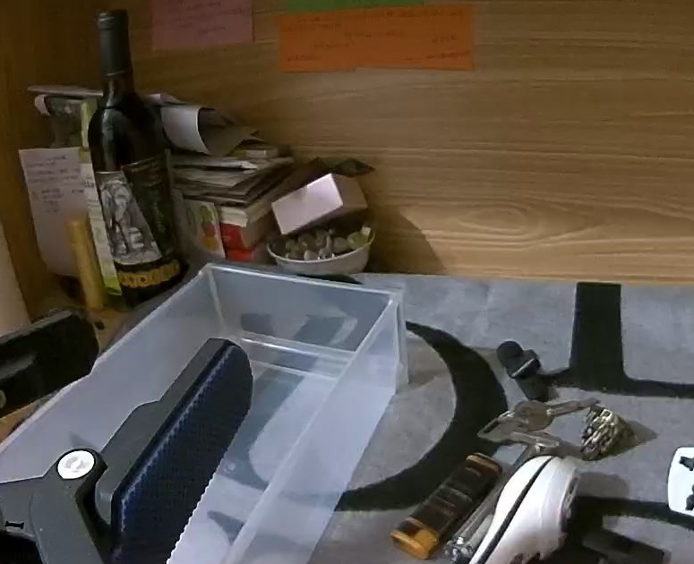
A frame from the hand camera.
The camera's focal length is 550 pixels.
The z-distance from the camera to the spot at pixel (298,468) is 25.4 cm.
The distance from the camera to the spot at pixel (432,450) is 34.2 cm.
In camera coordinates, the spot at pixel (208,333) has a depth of 43.5 cm.
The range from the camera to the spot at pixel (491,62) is 47.2 cm.
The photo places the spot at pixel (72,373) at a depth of 14.1 cm.
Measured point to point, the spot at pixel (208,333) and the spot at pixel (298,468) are 20.5 cm apart.
